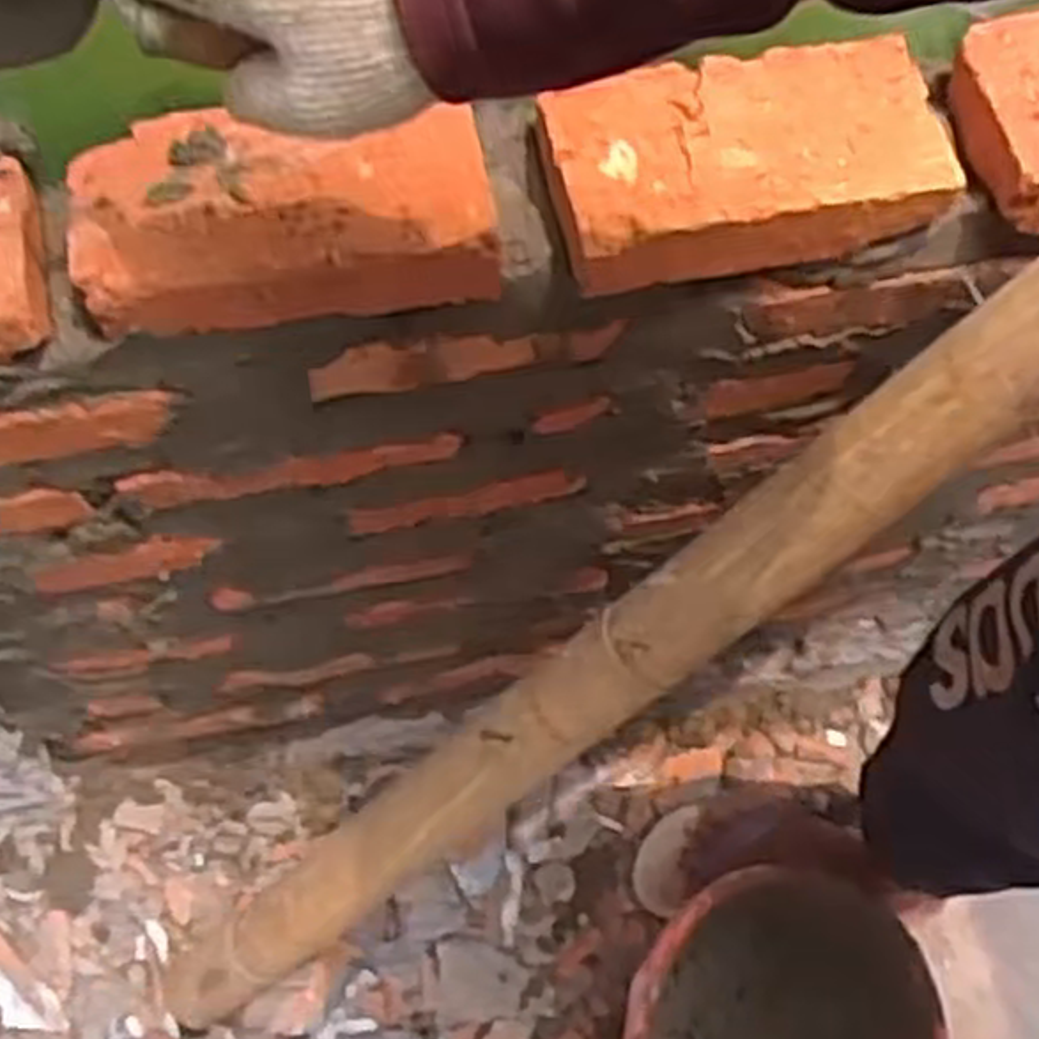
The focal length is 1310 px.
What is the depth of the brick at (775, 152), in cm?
64.5
